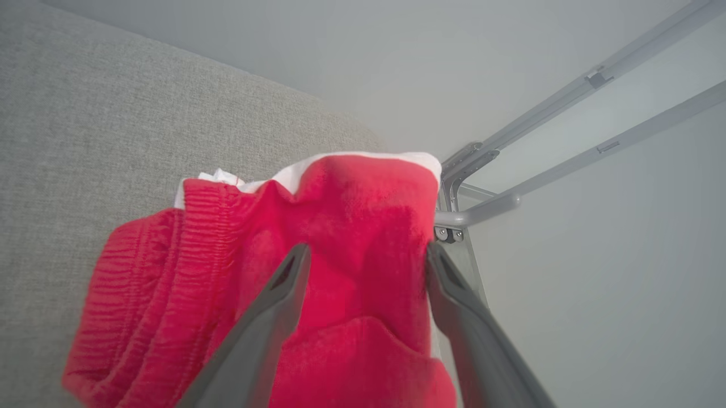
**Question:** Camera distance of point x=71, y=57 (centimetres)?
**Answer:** Depth: 15.3 centimetres.

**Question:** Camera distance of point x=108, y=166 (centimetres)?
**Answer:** Depth: 14.0 centimetres.

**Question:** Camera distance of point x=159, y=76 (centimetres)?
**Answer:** Depth: 17.9 centimetres.

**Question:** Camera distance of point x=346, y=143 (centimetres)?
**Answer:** Depth: 25.4 centimetres.

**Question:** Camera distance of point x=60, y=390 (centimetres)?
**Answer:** Depth: 10.0 centimetres.

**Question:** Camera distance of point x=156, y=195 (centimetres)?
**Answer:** Depth: 14.6 centimetres.

